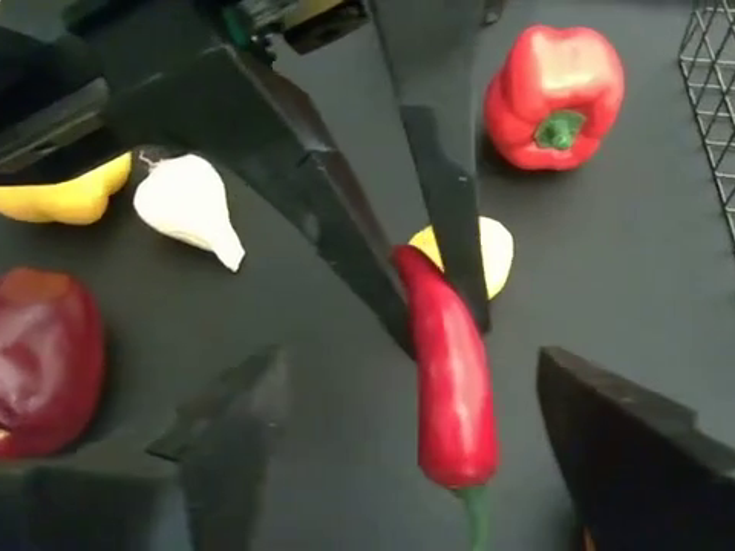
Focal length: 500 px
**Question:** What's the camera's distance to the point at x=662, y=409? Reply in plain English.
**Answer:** The point at x=662, y=409 has a depth from the camera of 76 millimeters.

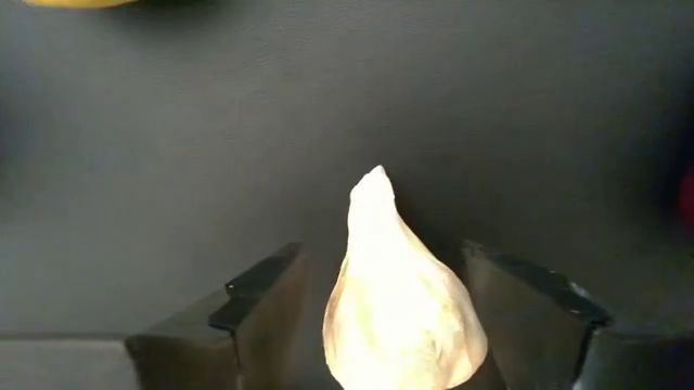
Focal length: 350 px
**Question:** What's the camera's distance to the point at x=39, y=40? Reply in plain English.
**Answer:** The point at x=39, y=40 has a depth from the camera of 115 millimeters.

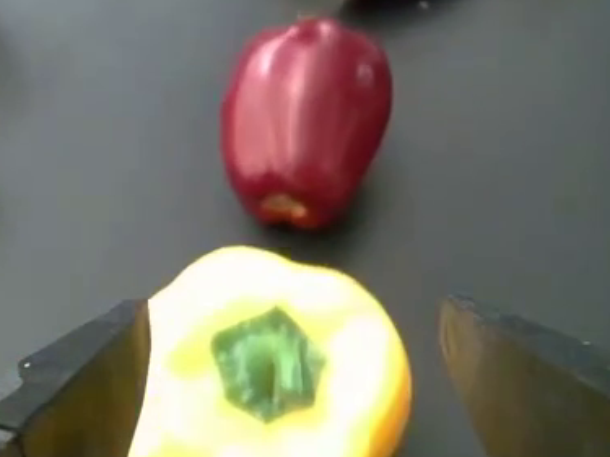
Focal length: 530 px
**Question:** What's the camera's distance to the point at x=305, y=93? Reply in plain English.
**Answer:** The point at x=305, y=93 has a depth from the camera of 193 millimeters.

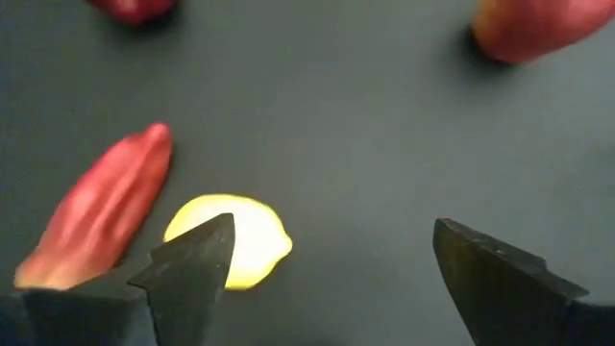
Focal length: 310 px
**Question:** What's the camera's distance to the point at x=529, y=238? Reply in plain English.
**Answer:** The point at x=529, y=238 has a depth from the camera of 224 millimeters.

